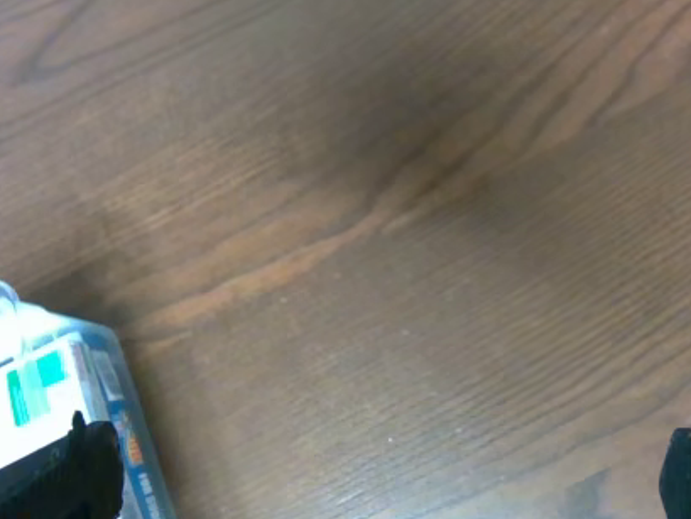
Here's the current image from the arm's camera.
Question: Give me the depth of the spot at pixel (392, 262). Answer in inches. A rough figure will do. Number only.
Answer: 13

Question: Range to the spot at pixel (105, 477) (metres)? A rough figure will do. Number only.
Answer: 0.09

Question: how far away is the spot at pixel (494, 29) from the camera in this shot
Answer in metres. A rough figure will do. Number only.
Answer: 0.36

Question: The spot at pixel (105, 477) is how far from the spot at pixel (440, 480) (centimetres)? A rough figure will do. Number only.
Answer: 25

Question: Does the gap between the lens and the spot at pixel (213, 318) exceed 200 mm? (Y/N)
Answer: Y

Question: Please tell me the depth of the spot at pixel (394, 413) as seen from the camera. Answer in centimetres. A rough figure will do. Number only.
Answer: 32

